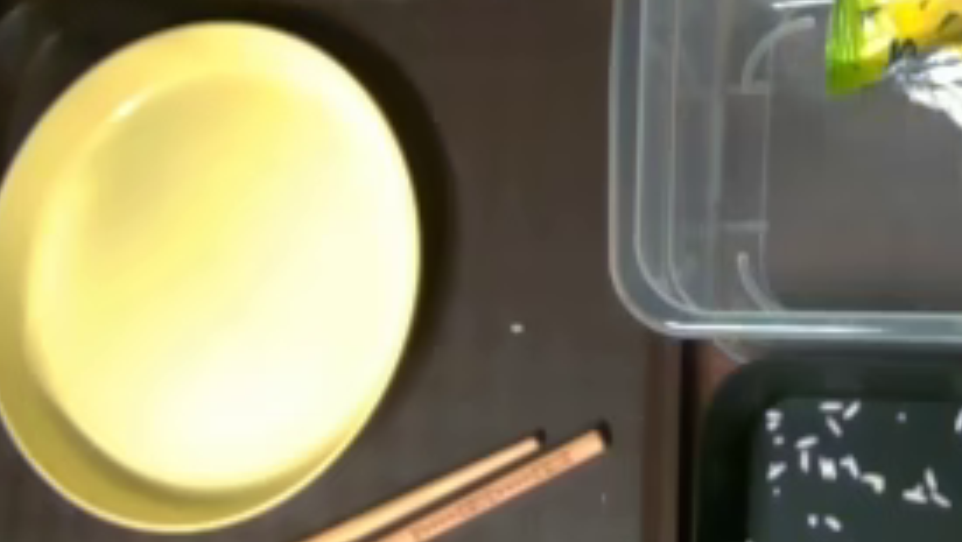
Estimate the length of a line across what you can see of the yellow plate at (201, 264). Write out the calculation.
True size ≈ 18.5 cm
Edge pixels: (197, 26), (197, 529)
Apparent size = 529 - 26 = 503 px
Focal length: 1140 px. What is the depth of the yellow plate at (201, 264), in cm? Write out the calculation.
Depth = focal length · true size / apparent size = 1140 · 18.5 / 503 = 41.9 cm
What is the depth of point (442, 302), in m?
0.40
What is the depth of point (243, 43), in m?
0.42
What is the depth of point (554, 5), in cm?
39.9
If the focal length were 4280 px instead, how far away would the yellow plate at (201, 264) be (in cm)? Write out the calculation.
Depth = focal length · true size / apparent size = 4280 · 18.5 / 503 = 157.4 cm
